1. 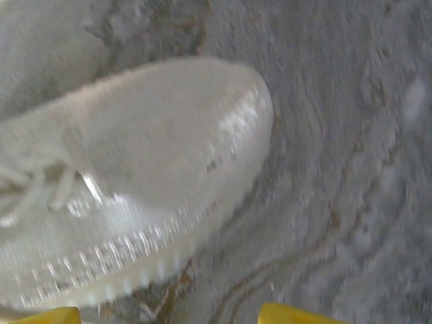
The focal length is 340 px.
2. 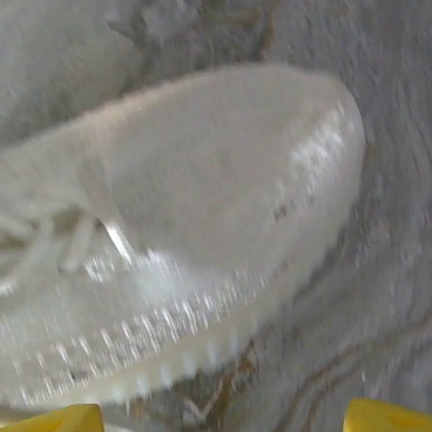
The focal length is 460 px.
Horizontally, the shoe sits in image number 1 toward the left.
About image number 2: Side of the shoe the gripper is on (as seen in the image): right
